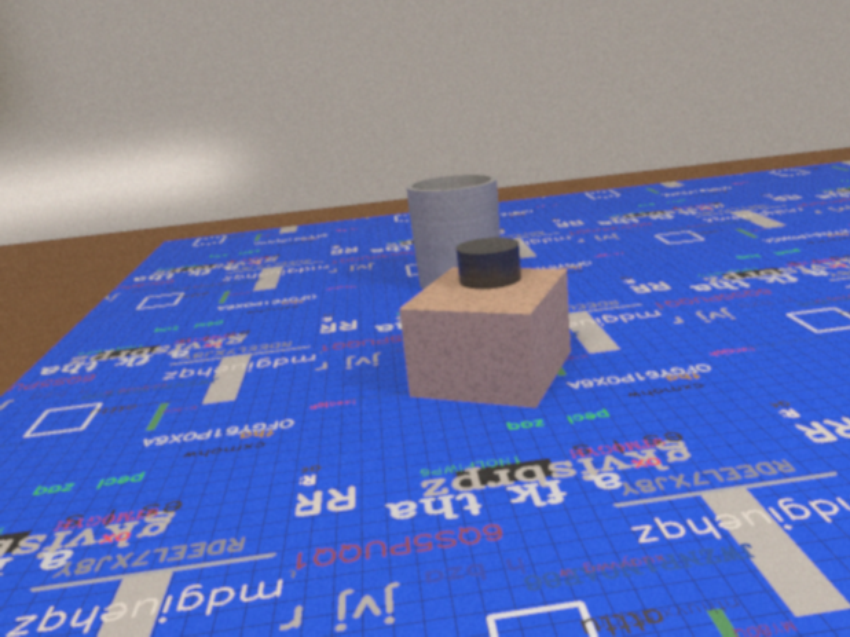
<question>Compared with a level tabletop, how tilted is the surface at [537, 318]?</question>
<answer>89 degrees</answer>
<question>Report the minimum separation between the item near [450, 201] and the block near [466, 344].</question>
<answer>8.9 cm</answer>
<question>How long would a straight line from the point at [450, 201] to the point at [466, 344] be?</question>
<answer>16.2 cm</answer>
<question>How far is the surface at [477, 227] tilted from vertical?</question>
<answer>1 degree</answer>
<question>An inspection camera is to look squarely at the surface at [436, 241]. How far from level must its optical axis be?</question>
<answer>2 degrees</answer>
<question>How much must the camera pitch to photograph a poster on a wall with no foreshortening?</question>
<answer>19 degrees</answer>
